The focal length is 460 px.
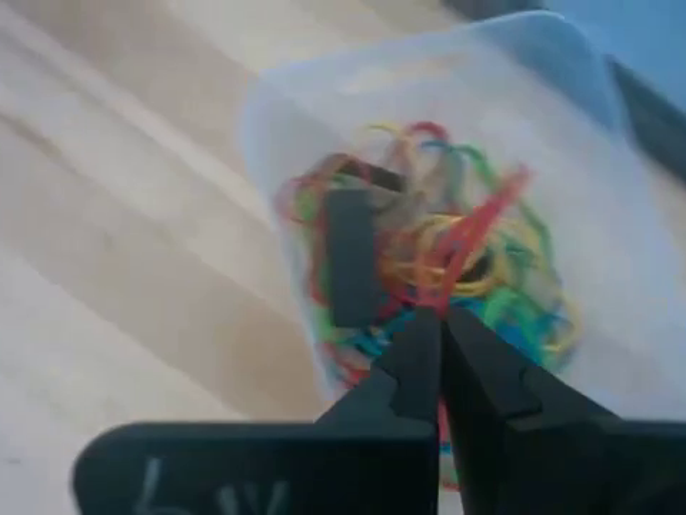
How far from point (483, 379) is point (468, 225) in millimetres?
161

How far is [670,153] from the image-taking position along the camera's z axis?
0.818ft

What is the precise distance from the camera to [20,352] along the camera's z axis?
0.223 m

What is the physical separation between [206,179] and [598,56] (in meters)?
0.226

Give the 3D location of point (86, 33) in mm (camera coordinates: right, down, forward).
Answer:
(-128, -112, 240)

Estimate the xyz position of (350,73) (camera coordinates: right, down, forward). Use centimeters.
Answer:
(0.5, -9.7, 24.5)

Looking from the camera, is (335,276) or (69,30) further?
(69,30)

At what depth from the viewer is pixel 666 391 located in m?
0.236

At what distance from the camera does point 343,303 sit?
7.73 inches

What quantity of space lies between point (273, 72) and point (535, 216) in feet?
0.516

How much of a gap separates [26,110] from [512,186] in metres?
0.246

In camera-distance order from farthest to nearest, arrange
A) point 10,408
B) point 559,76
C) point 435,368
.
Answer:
point 559,76 → point 10,408 → point 435,368

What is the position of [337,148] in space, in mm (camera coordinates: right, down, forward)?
(-2, -57, 241)

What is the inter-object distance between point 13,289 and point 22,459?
7.7cm

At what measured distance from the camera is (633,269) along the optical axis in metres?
0.242

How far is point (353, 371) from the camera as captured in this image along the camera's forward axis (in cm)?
21.8

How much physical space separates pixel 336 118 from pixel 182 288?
0.378 ft

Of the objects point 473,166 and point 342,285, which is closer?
point 342,285

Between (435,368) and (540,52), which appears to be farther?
(540,52)

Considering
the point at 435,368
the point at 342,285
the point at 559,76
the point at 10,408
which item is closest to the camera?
the point at 435,368

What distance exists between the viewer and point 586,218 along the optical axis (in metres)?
0.243

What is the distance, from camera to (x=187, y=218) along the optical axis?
0.766 feet

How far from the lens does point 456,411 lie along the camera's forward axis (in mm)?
80
